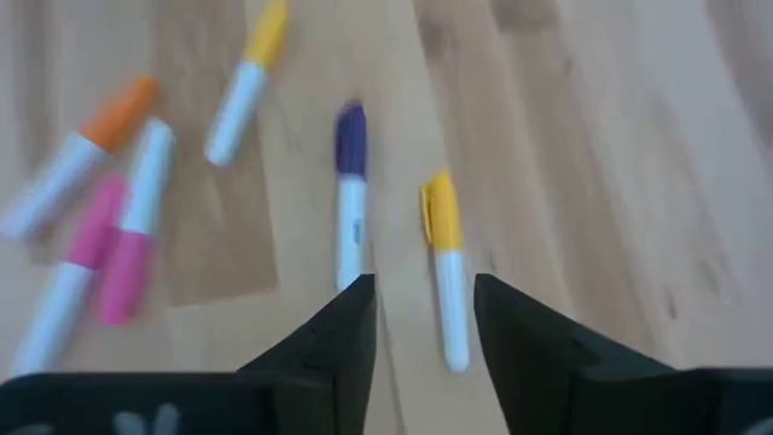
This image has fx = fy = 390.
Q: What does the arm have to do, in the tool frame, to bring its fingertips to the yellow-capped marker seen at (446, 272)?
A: 1.5 centimeters to the right, then 2.6 centimeters down, then 5.8 centimeters forward
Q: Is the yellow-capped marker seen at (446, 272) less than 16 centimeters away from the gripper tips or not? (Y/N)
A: Y
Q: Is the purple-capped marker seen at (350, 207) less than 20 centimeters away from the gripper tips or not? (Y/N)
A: Y
